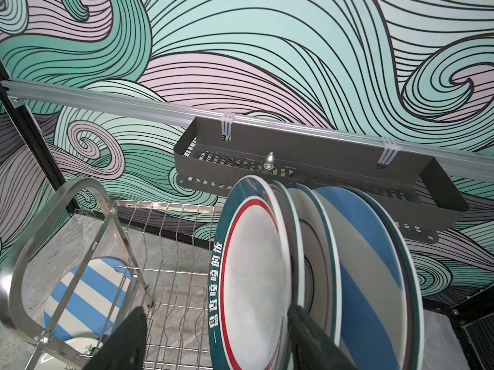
Find the left/right offset of the blue striped plate at pixel x=368, y=256 relative to the tips of the gripper. Report lengths in centimeters. -> right by 11.4
How far must the arm move sideways so the gripper is aligned with the dish rack at pixel x=14, y=276 (centimeters)? -> left by 16.7
If the gripper moves 5 centimeters in the direction it points, is it still short of the dish rack at pixel x=14, y=276, or not? Write 1 for yes and 0 for no. -> 1
Is the target, the black perforated tray at pixel x=317, y=169, left or right of where the fingers are? -> right
What is the forward (approach-axis) distance from the jaw tips to the blue striped plate at pixel x=368, y=256 (centimeters)? Leave out the unit. -> 6.2
